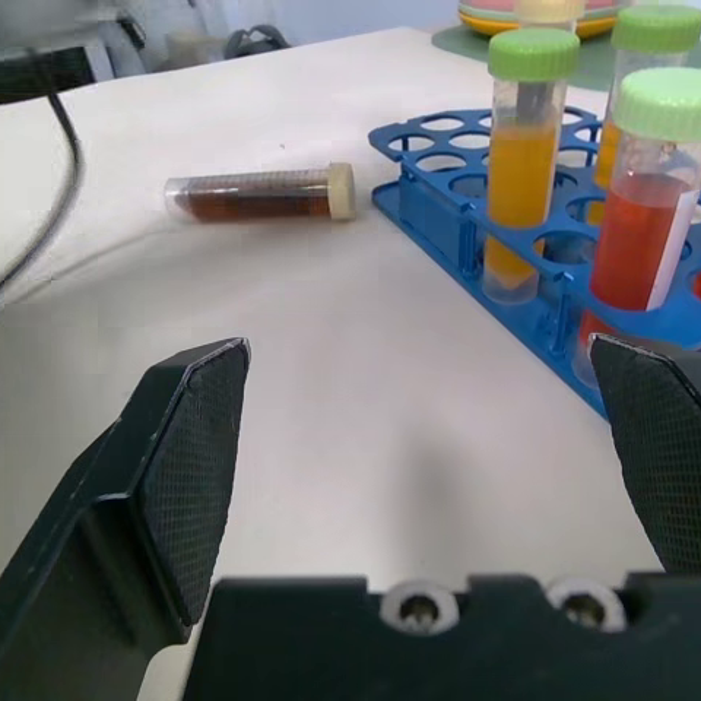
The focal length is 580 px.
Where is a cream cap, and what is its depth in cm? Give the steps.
Position in the image: (341, 192)
Edges: (338, 162), (343, 219)
Apparent size = √((343 − 338)² + (219 − 162)²) = 57 px
True size ≈ 3.4 cm
Depth = focal length × true size ÷ apparent size = 580 × 3.4 ÷ 57 = 34.6 cm
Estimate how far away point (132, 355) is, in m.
0.265
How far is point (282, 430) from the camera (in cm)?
22.3
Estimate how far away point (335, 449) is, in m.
0.215
